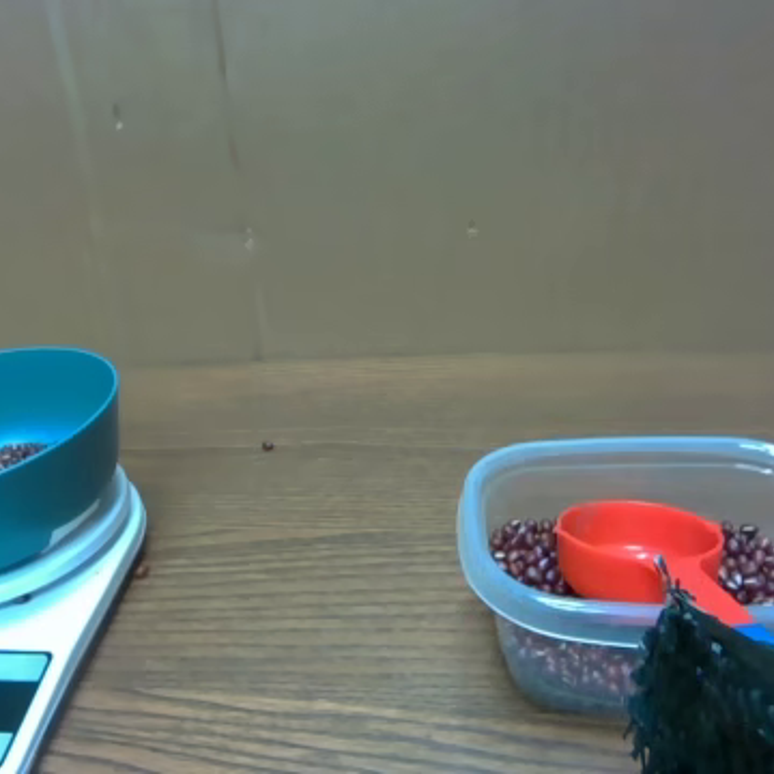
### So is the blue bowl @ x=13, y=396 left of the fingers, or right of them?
left

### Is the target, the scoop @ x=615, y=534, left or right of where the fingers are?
Going by the photo, right.

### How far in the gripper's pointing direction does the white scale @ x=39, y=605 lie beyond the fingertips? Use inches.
Looks like 8 in.

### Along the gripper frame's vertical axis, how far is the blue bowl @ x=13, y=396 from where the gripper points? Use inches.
Move the gripper 5 in down.

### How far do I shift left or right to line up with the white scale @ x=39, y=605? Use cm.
From here, 14 cm left.

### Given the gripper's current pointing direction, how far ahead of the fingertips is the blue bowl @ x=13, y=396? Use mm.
329 mm from the fingertips.

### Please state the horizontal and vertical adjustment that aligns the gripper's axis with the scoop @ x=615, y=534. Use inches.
It's 5 in right and 5 in down.

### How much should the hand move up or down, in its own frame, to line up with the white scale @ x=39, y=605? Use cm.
Move 17 cm down.

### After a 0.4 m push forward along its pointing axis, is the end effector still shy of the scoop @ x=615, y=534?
No.

